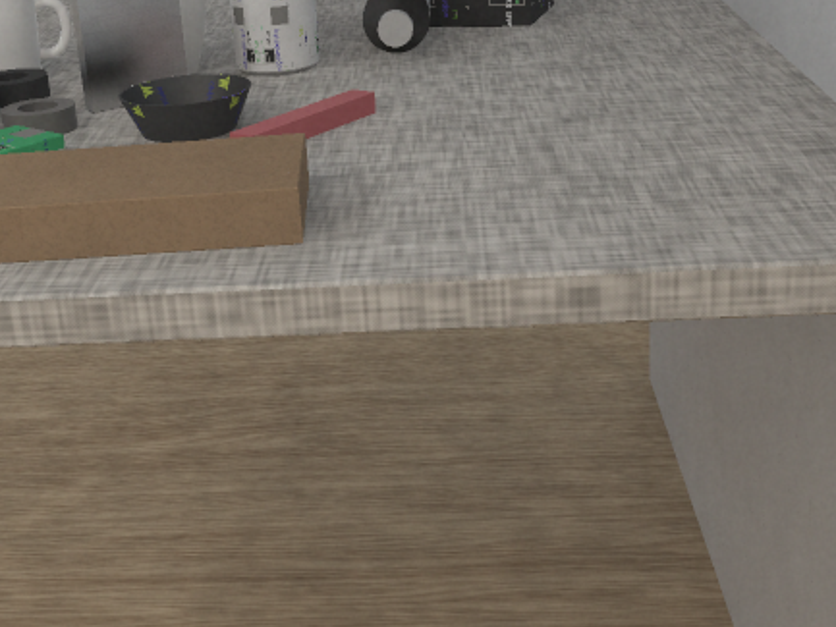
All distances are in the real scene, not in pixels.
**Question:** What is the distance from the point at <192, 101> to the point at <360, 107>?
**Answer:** 5.4in.

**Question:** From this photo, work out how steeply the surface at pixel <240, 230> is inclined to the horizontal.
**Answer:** 90 degrees.

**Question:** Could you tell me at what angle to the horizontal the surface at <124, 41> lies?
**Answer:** 90 degrees.

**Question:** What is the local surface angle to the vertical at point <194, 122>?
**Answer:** 25 degrees.

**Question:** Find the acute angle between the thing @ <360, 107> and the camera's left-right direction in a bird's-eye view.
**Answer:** 53 degrees.

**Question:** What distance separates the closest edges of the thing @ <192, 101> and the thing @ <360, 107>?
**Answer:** 1.3in.

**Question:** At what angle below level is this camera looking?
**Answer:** 23 degrees.

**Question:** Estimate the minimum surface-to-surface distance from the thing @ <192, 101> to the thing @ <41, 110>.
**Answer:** 1.9in.

